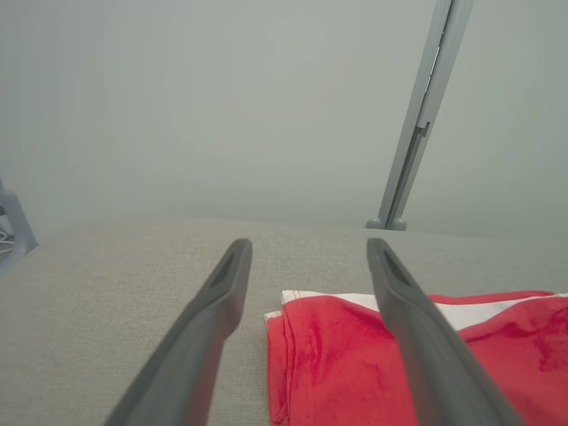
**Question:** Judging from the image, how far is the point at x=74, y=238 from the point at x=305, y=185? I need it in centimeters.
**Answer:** Approximately 47.6 centimeters.

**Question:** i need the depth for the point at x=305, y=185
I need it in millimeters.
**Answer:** About 731 millimeters.

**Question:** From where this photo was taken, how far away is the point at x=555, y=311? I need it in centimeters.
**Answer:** It's about 22.9 centimeters away.

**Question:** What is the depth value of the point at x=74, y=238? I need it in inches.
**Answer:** It's 16.2 inches away.

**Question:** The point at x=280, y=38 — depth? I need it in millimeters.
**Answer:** The camera is 607 millimeters from the point at x=280, y=38.

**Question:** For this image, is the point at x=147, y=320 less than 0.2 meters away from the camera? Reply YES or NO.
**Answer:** NO

